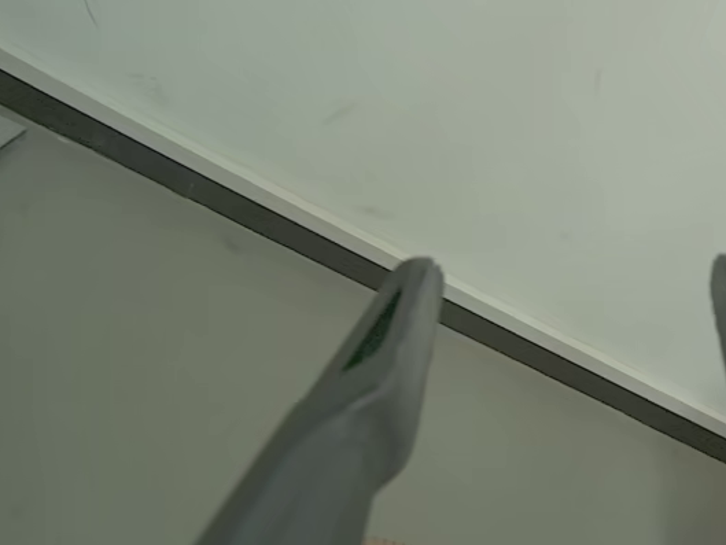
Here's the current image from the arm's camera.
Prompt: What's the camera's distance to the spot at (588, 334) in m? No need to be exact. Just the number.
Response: 0.81

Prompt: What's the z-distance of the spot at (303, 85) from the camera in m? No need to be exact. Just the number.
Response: 0.72

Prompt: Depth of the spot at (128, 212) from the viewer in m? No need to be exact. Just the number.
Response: 0.79

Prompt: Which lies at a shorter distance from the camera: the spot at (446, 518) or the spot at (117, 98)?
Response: spot at (446, 518)

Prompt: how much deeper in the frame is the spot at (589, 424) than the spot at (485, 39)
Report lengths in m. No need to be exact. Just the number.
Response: 0.20

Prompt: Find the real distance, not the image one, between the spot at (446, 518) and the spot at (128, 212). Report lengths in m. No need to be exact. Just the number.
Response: 0.46

